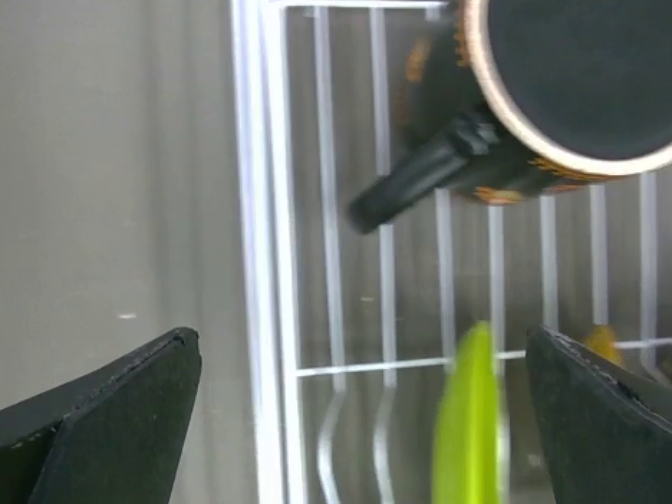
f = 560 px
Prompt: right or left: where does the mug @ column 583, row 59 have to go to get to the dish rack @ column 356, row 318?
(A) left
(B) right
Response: A

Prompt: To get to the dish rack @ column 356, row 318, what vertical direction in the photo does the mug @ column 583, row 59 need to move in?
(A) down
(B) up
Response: A

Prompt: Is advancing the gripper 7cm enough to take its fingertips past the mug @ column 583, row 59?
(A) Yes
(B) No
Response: B

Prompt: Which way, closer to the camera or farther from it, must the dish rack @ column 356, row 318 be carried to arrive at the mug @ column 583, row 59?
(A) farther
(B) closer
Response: B

